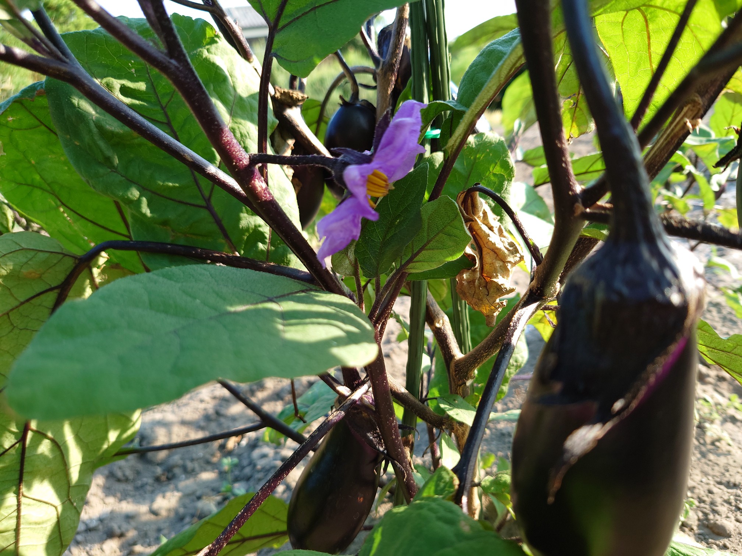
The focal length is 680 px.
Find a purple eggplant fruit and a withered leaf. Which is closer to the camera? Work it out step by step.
Purple eggplant fruit: pixel (352, 126), depth ≈ 40.7 cm
Withered leaf: pixel (486, 259), depth ≈ 32.0 cm
Depths: 32.0 < 40.7
Closer to the camera: withered leaf
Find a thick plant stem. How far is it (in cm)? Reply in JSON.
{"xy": [489, 399], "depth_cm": 22.5}
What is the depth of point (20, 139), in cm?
32.8
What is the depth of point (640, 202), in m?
0.152
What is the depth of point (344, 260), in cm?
27.4
